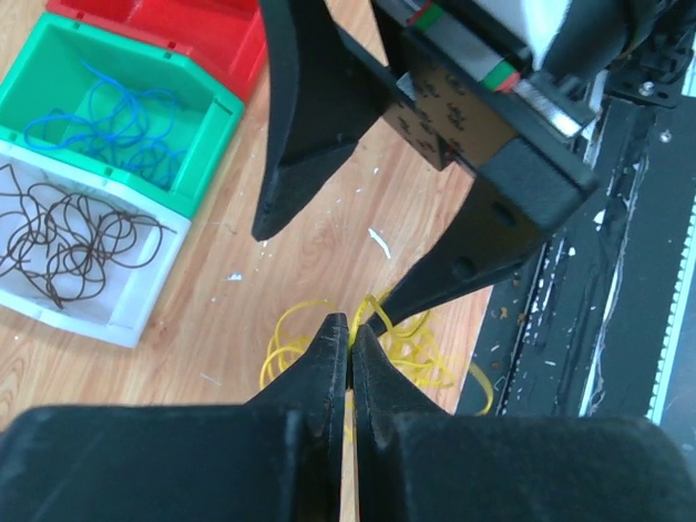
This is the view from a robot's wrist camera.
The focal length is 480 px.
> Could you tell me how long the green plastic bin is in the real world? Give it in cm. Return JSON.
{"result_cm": 18.6}
